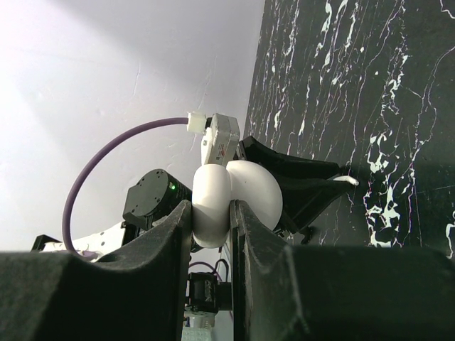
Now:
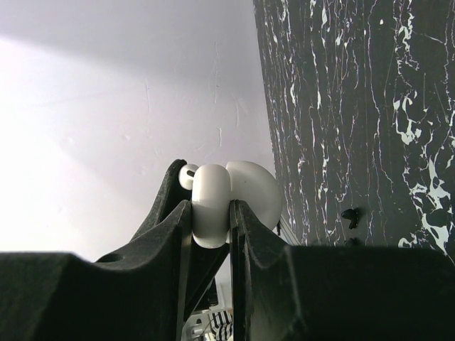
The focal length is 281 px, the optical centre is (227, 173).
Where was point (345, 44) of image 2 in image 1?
[340, 84]
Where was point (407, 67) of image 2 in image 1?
[388, 111]
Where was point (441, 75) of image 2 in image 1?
[414, 121]
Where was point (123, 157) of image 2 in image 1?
[90, 130]
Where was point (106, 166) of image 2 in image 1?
[69, 134]
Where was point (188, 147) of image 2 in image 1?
[160, 142]
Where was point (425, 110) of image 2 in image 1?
[395, 146]
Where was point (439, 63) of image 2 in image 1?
[415, 112]
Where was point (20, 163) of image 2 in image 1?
out of view
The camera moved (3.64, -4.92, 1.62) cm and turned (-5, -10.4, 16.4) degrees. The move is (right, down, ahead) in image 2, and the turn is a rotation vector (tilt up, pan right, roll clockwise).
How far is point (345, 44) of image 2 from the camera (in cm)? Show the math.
Match in image 1: (340, 84)
Lens distortion: small
Without the rotation = (340, 84) rotated by (5, 10.4, -16.4) degrees = (371, 7)
Disparity in y = 7 − 44 = -37 px
Pixels from centre = 7 − 173 = -166 px
Depth = (focal length × move down − pixels from centre × move ahead) ÷ disparity = (281 × (-4.92) − (-166) × 1.62) ÷ (-37) = (-1382.52 − (-268.92)) ÷ (-37) = -1113.6 ÷ (-37) = 30.1 cm
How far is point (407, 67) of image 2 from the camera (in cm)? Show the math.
Match in image 1: (388, 111)
Lens distortion: small
Without the rotation = (388, 111) rotated by (5, 10.4, -16.4) degrees = (437, 16)
Disparity in y = 16 − 67 = -51 px
Pixels from centre = 16 − 173 = -157 px
Depth = (focal length × move down − pixels from centre × move ahead) ÷ disparity = (281 × (-4.92) − (-157) × 1.62) ÷ (-51) = (-1382.52 − (-254.34)) ÷ (-51) = -1128.18 ÷ (-51) = 22.1 cm
